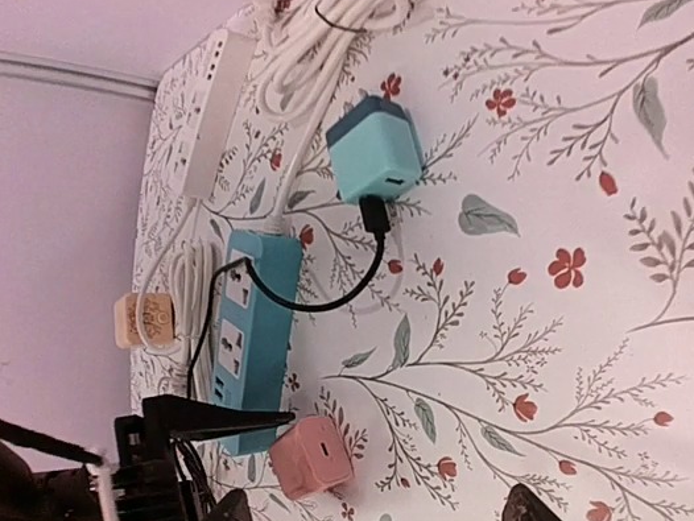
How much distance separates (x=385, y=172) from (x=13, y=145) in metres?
0.616

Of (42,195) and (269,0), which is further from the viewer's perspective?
(42,195)

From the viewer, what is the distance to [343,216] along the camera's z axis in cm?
26.4

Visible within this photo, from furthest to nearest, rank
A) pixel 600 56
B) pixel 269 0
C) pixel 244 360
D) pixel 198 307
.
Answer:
pixel 198 307
pixel 269 0
pixel 244 360
pixel 600 56

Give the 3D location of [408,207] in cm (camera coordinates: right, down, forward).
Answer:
(3.1, -2.7, 22.6)

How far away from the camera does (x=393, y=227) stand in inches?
9.16

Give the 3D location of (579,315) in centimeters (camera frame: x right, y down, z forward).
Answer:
(8.9, 2.1, 15.5)

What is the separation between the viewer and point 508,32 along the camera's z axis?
0.604ft

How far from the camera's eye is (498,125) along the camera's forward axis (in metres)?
0.188

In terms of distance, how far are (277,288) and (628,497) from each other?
0.228 m

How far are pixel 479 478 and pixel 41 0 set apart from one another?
0.576 metres

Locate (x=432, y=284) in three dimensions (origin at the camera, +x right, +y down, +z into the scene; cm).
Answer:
(4.1, 1.1, 21.2)

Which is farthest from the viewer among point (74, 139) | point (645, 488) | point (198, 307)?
point (74, 139)

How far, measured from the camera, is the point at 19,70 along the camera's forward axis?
0.501 m

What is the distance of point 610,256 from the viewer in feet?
0.485

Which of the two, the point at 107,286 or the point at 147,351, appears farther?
the point at 107,286

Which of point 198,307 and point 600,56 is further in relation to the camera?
point 198,307

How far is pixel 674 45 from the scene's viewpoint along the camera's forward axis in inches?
4.96

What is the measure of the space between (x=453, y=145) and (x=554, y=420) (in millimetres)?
132

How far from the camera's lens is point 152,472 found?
0.665 feet

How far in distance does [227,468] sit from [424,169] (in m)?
0.311

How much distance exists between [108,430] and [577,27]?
79.0cm

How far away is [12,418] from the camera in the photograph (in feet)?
1.760
